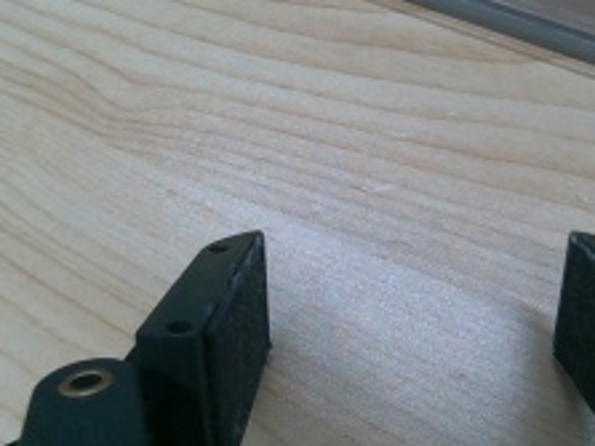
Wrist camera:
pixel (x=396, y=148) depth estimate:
5 inches.
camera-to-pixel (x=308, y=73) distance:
6 inches.
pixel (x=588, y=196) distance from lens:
5 inches.
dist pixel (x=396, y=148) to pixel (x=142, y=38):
3 inches.
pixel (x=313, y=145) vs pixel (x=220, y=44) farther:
Pixel (x=220, y=44).
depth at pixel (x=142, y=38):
6 inches.
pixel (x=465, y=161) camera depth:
5 inches.
